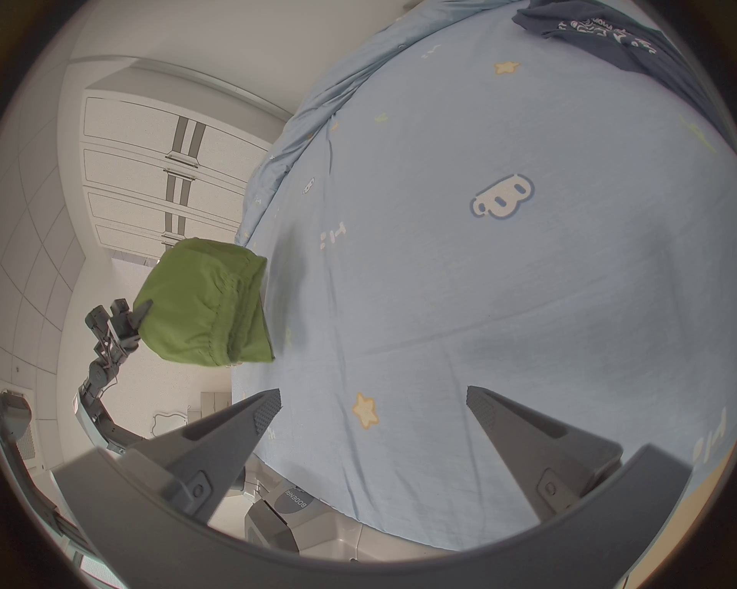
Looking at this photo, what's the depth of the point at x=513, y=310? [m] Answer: 0.116 m
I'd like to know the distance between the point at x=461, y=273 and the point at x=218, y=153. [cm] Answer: 150.0 cm
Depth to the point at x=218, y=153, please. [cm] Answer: 87.6 cm
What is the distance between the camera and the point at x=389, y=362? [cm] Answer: 18.2 cm
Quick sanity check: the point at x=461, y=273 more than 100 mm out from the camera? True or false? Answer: true
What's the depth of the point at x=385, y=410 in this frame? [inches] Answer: 6.8 in
